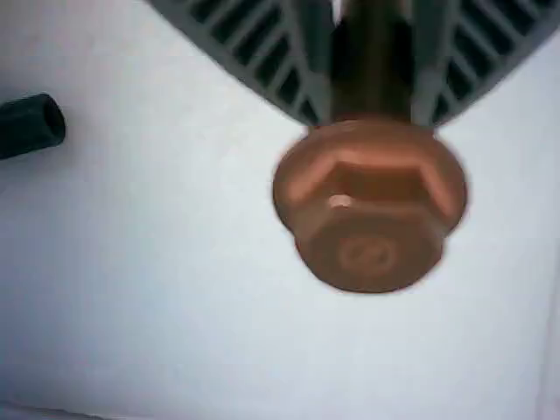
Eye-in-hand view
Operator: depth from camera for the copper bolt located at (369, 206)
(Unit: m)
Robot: Around 0.058m
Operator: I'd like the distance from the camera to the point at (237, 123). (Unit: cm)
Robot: Around 28.0cm
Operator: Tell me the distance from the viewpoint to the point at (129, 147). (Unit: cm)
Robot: Around 27.4cm
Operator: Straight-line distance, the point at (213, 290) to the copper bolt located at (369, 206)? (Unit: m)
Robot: Around 0.240m
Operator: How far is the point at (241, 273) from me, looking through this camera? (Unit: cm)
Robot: Around 28.5cm
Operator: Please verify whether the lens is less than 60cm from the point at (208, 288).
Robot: Yep
